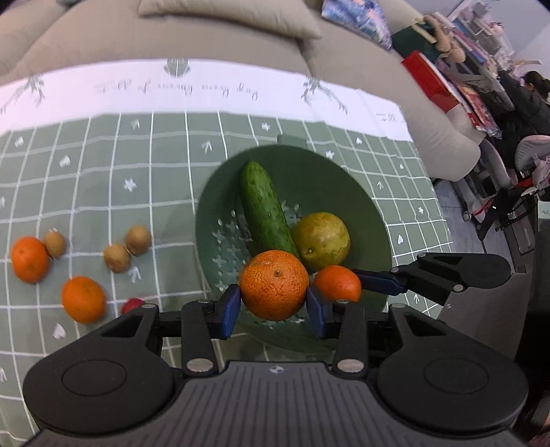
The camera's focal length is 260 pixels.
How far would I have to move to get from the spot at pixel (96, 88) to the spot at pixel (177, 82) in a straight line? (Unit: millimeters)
about 137 mm

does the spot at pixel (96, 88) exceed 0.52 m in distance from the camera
no

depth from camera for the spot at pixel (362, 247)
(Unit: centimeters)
about 27.4 cm

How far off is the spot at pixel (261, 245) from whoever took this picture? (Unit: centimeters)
about 24.1 cm

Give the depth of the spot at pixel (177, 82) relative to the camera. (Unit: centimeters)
about 33.7 cm

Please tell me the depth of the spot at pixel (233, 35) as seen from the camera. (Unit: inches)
about 17.3 in

